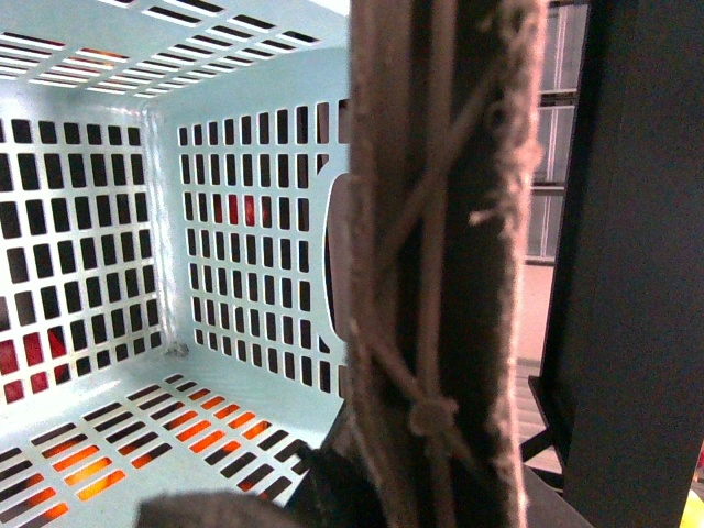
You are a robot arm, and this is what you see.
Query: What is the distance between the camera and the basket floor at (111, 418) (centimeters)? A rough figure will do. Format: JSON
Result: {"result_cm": 30}
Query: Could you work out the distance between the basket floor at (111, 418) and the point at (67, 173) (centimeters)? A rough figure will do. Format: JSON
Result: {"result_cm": 17}
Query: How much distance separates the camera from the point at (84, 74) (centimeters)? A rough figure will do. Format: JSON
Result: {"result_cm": 24}
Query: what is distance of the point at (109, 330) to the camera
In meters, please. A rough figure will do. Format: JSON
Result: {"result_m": 0.32}
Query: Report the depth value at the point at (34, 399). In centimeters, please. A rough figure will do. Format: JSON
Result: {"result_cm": 29}
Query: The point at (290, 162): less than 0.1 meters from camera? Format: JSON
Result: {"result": false}
